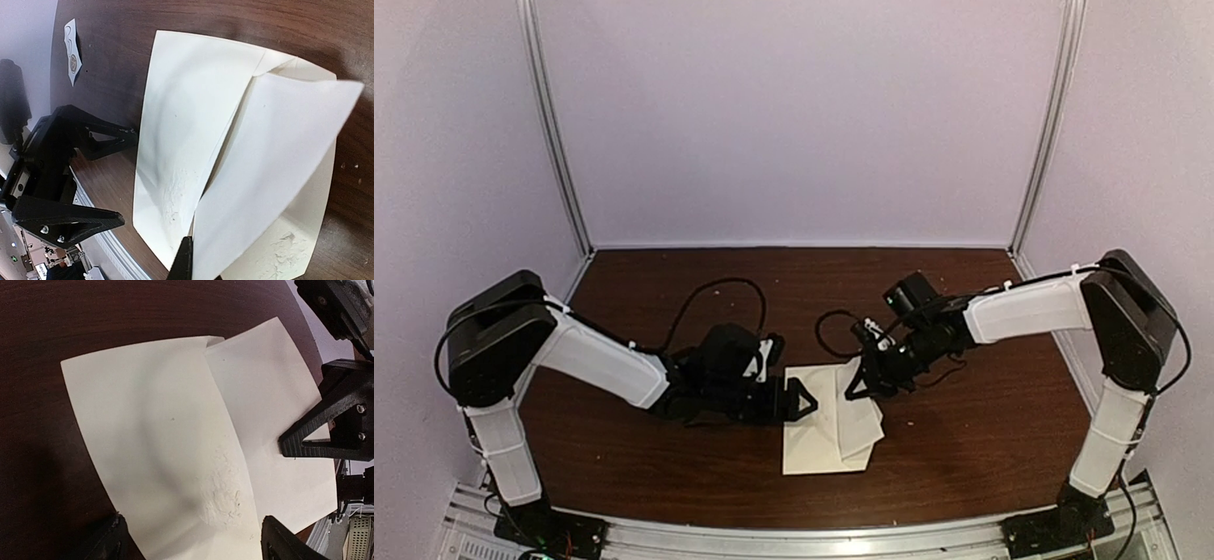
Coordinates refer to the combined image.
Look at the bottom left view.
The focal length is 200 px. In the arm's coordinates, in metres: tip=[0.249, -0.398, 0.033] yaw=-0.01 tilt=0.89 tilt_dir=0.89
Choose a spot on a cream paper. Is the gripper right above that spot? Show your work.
Cream paper: at (146, 437)
Where the gripper would land: (168, 518)
Offset right in the image ~ -0.017 m
Offset up in the image ~ 0.050 m
Image right, in the arm's axes = (cos(yaw), sin(yaw)) = (cos(-0.01), sin(-0.01)) = (1.000, -0.010)
Image up, in the arm's axes = (-sin(yaw), cos(yaw)) = (0.010, 1.000)
Move = offset right * image right + offset up * image up = -0.017 * (1.000, -0.010) + 0.050 * (0.010, 1.000) = (-0.017, 0.050) m
Goal = tip + move = (0.249, -0.398) + (-0.017, 0.050) = (0.232, -0.348) m
Length of the move = sqrt((-0.017)**2 + 0.050**2) = 0.053 m
Lined up (within 0.02 m)? 0.053 >= 0.02, so no
